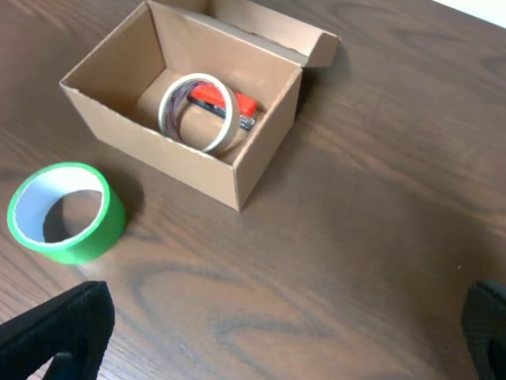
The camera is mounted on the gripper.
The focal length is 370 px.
Spin the picture a full turn in its own plane. Which side of the white tape roll at column 228, row 129 is the green tape roll at column 66, row 178 on then, left or right? left
As a shutter curtain closes across the frame starting from the left, which is hidden last, the green tape roll at column 66, row 178 or the white tape roll at column 228, row 129? the white tape roll
